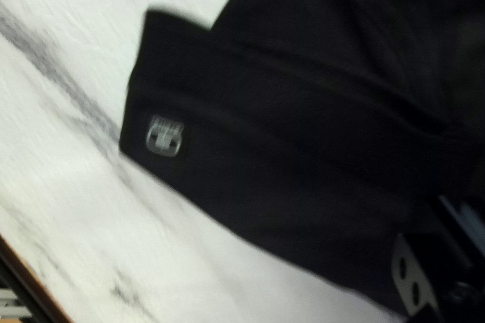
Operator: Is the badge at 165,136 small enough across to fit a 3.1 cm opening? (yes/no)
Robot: yes
